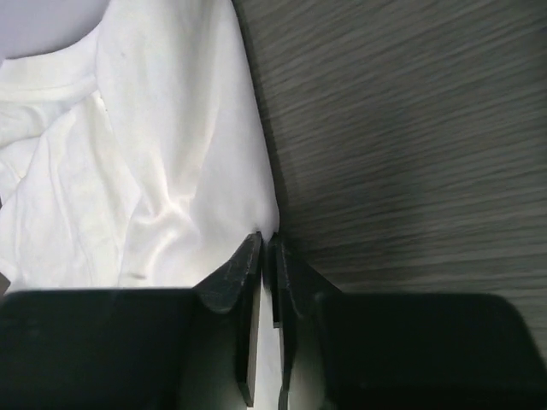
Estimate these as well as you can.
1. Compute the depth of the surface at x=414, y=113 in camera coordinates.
4.4 inches from the camera.
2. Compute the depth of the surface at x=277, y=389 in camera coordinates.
6.2 inches from the camera.
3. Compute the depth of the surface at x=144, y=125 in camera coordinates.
6.7 inches from the camera.
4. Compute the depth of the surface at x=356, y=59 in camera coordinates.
4.7 inches from the camera.
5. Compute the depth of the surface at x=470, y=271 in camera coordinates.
4.4 inches from the camera.
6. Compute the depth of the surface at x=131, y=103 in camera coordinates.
6.7 inches from the camera.
